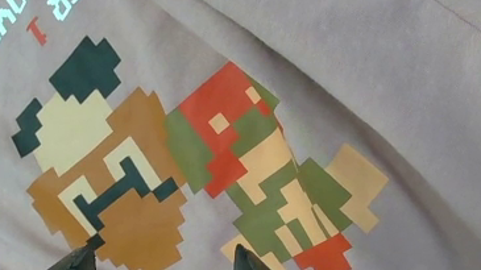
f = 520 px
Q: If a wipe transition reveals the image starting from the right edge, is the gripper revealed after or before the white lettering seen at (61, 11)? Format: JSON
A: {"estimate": "before"}
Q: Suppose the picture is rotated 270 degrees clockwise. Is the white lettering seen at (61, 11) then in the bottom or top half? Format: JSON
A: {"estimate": "bottom"}
